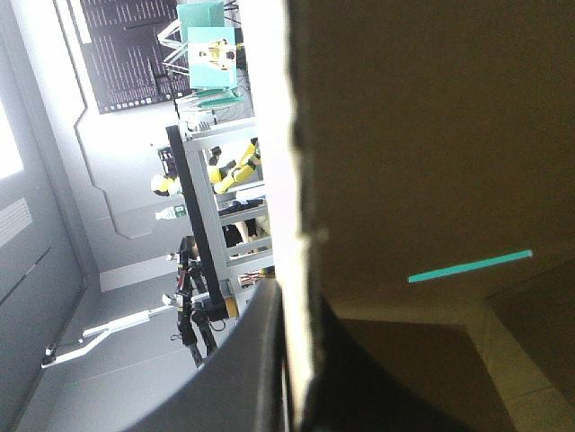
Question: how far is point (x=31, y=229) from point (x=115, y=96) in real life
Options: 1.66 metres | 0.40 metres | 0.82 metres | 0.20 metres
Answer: 1.66 metres

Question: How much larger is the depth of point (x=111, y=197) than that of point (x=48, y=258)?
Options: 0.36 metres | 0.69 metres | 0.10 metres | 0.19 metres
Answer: 0.69 metres

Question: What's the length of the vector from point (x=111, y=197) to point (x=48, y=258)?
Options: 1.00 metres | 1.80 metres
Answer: 1.00 metres

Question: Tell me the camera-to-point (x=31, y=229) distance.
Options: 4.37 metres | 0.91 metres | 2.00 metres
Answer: 4.37 metres

